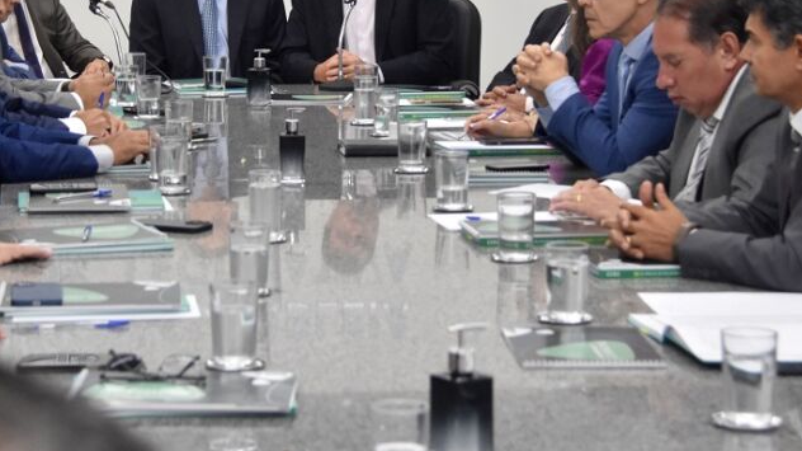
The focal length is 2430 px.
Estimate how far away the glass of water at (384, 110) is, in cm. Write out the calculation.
Edge pixels: (388, 89), (384, 138)
True span ~ 12.8 cm
Span in the image = sqrt((388 - 384)**2 + (138 - 89)**2) = 49 px
Distance from the camera = focal length * true span / span in the image = 2430 * 12.8 / 49 = 634.8 cm
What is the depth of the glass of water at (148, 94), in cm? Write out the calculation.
Edge pixels: (149, 74), (148, 119)
True span ~ 11.8 cm
Span in the image = sqrt((149 - 148)**2 + (119 - 74)**2) = 45 px
Distance from the camera = focal length * true span / span in the image = 2430 * 11.8 / 45 = 637.2 cm
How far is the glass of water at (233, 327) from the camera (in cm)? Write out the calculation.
Edge pixels: (233, 283), (233, 372)
True span ~ 12.4 cm
Span in the image = 372 - 283 = 89 px
Distance from the camera = focal length * true span / span in the image = 2430 * 12.4 / 89 = 338.6 cm
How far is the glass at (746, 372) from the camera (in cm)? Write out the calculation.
Edge pixels: (746, 325), (746, 431)
True span ~ 13.5 cm
Span in the image = 431 - 325 = 106 px
Distance from the camera = focal length * true span / span in the image = 2430 * 13.5 / 106 = 309.5 cm
